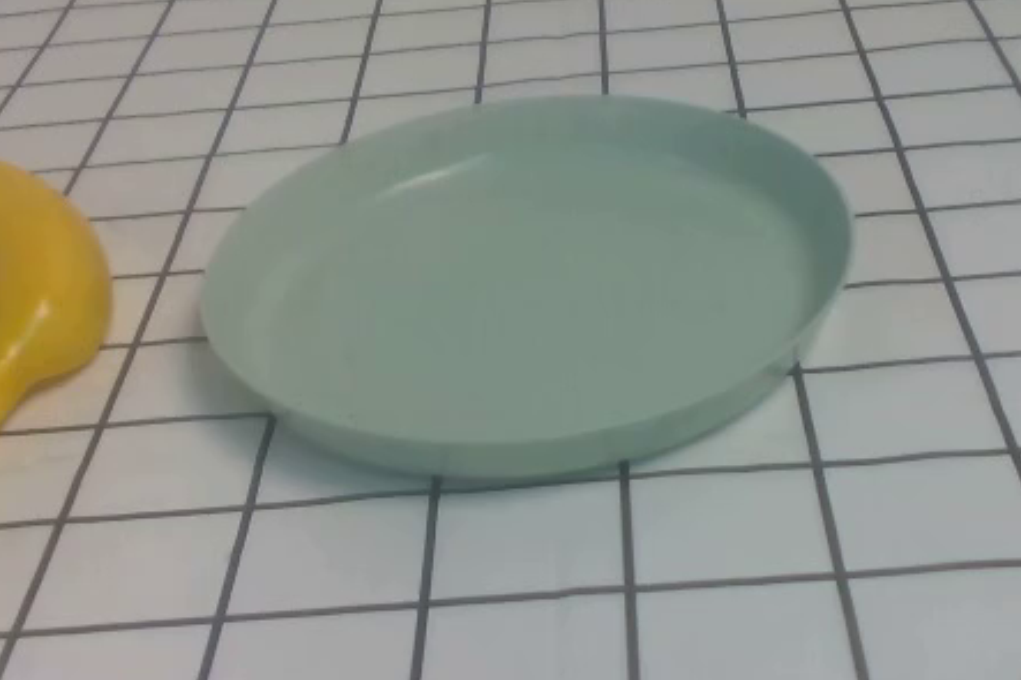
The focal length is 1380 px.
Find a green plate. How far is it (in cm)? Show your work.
Pixel: (526, 289)
Endpoints: (201, 304), (845, 277)
Size in pixels = √((845 - 201)² + (304 - 277)²) = 645 px
Real size ≈ 18.2 cm
Depth = focal length × real size / size in pixels = 1380 × 18.2 / 645 = 38.9 cm
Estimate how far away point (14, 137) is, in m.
0.547
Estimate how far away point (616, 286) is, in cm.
41.0
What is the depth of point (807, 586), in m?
0.315
